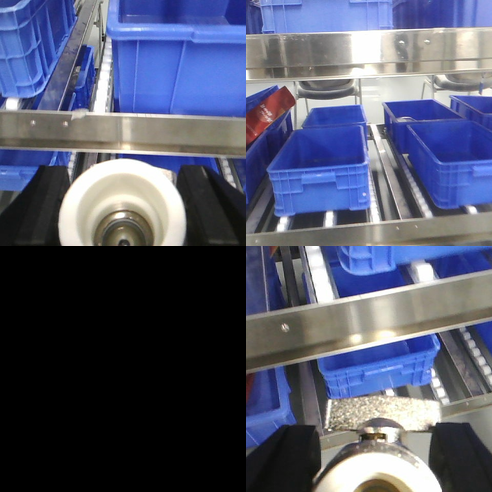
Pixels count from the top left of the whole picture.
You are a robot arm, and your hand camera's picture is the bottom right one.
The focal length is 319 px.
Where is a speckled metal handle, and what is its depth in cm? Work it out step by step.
Location: (381, 412)
Edge pixels: (326, 412), (441, 412)
Size in pixels = 441 − 326 = 115 px
Actual size ≈ 4.9 cm
Depth = focal length × actual size / size in pixels = 319 × 4.9 / 115 = 13.6 cm
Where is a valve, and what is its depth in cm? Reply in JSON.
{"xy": [375, 487], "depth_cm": 10.3}
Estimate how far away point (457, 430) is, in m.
0.107
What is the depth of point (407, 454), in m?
0.106
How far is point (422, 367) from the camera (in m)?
0.903
